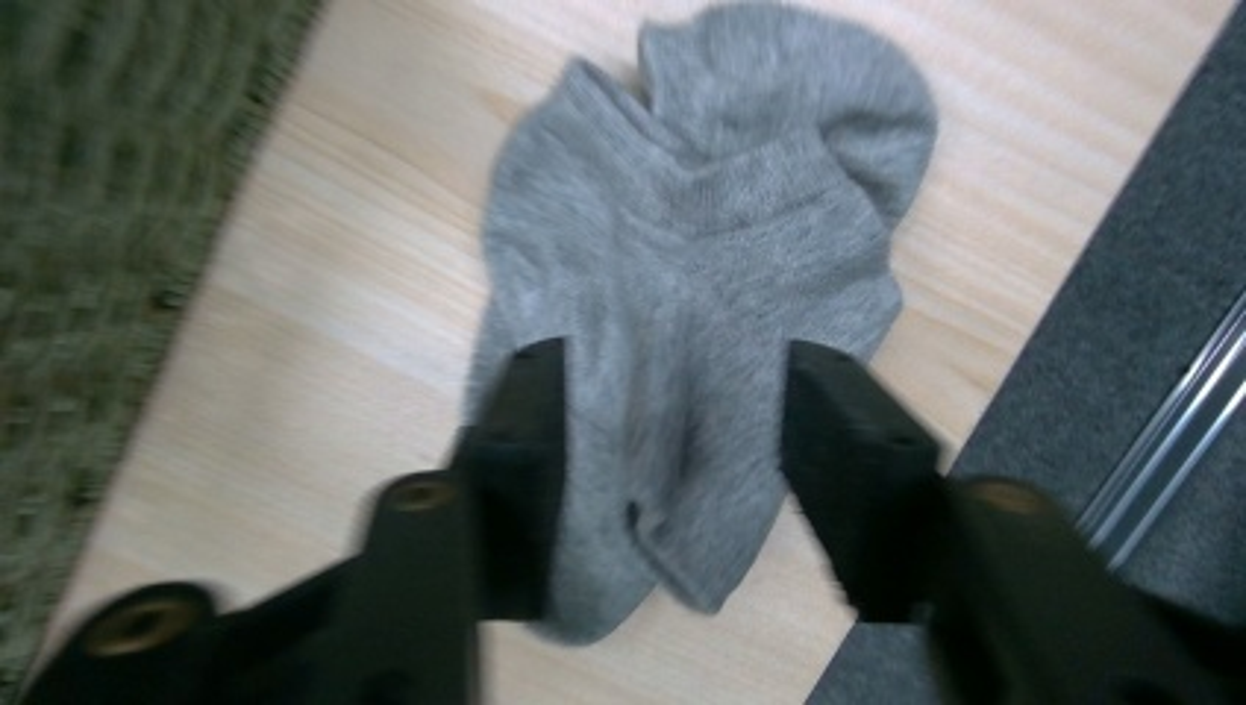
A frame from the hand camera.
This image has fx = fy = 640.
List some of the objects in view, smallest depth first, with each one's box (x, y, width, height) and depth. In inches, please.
1. green woven rug: [0, 0, 320, 702], 4.4 in
2. gray sock: [467, 6, 467, 637], 5.7 in
3. dark gray mat: [808, 9, 438, 696], 32.4 in
4. metal rod: [1078, 291, 168, 279], 33.3 in

